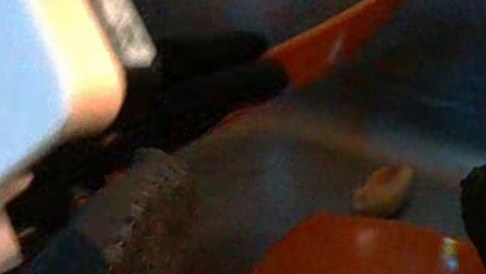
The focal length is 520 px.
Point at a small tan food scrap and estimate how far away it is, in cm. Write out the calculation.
Location: (381, 197)
Edge pixels: (355, 191), (409, 191)
Apparent span = 409 - 355 = 54 px
Actual span ≈ 4.6 cm
Distance = focal length * actual span / apparent span = 520 * 4.6 / 54 = 44.3 cm
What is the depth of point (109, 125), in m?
0.087
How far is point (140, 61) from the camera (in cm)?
9.5
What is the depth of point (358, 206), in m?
0.437
